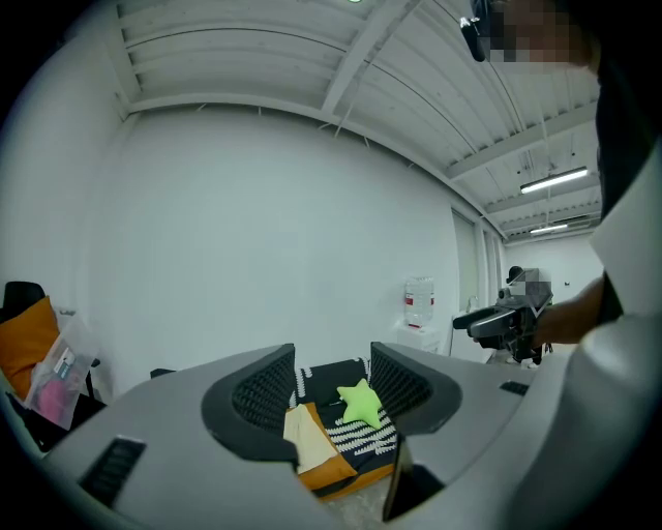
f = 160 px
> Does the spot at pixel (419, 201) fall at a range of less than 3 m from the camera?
Yes
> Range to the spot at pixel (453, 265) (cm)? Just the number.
191.0
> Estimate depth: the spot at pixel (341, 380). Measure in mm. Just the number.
1004
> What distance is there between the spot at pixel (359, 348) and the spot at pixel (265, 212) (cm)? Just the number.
128.2
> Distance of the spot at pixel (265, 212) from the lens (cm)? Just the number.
103.8
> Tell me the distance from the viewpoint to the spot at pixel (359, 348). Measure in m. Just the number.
1.193
